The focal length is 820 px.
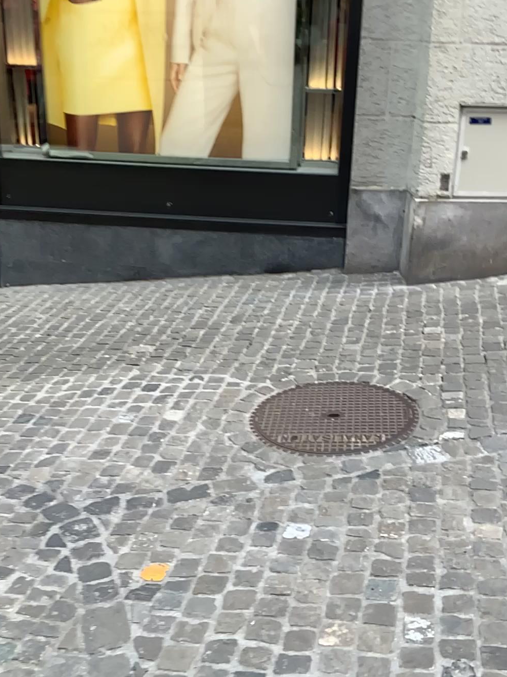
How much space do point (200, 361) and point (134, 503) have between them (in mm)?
1359

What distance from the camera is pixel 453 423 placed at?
10.9 ft

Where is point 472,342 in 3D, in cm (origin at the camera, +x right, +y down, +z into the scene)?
(110, 2, 408)

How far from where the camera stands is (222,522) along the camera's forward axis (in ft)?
9.07

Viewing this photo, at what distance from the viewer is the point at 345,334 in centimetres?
438

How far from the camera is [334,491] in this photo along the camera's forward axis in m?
2.90

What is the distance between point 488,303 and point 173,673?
10.0ft

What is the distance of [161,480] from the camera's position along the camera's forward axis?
3.09m

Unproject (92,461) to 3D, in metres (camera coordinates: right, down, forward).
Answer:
(-0.65, 0.49, 3.28)

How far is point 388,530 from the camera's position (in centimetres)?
263

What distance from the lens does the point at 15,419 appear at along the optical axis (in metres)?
3.73

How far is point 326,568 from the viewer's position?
2460 mm

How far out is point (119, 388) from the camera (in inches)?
156

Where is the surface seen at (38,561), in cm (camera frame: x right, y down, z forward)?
(-69, 71, 262)
